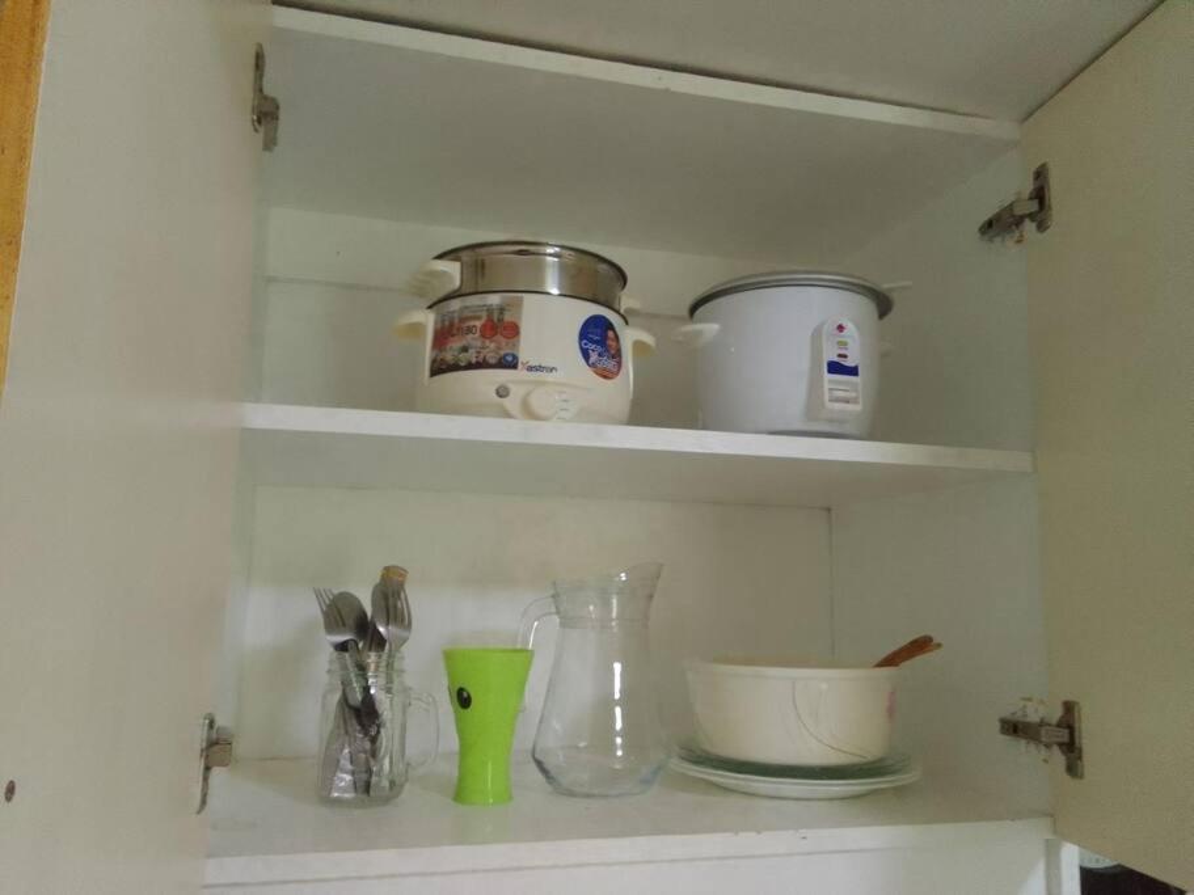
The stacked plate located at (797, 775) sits 135.9 centimetres from the camera.
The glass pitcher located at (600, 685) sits 142.7 centimetres from the camera.
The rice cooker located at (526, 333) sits 129.8 centimetres from the camera.
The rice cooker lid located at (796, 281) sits 139.1 centimetres from the camera.
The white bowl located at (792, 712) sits 134.9 centimetres from the camera.
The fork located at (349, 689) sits 132.6 centimetres from the camera.
